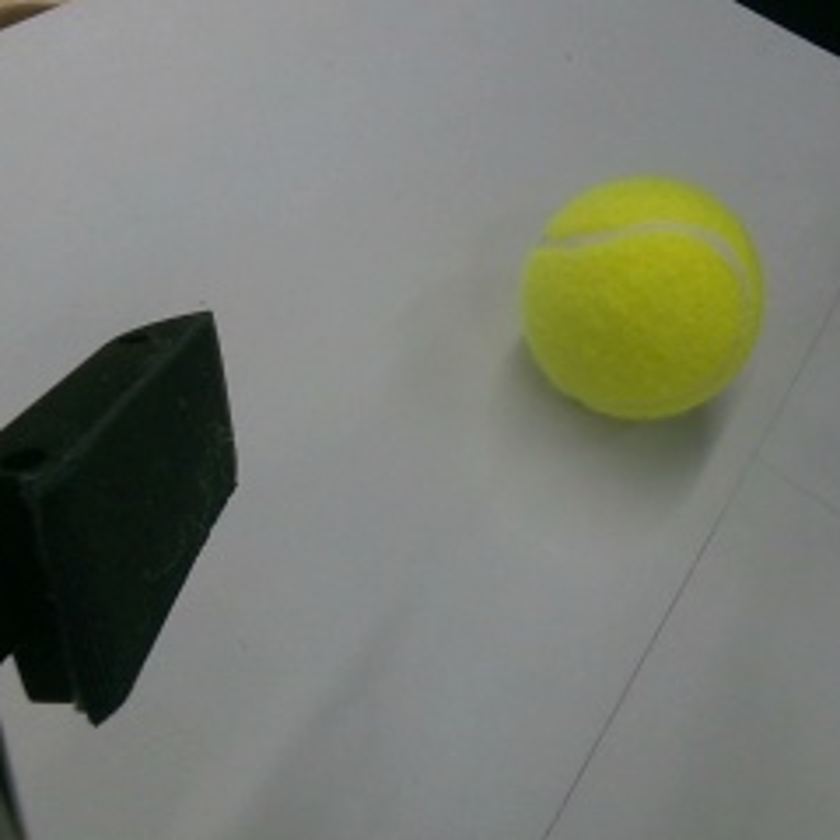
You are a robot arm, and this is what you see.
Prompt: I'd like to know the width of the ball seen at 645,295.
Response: 63mm

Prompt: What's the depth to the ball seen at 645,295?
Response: 185mm

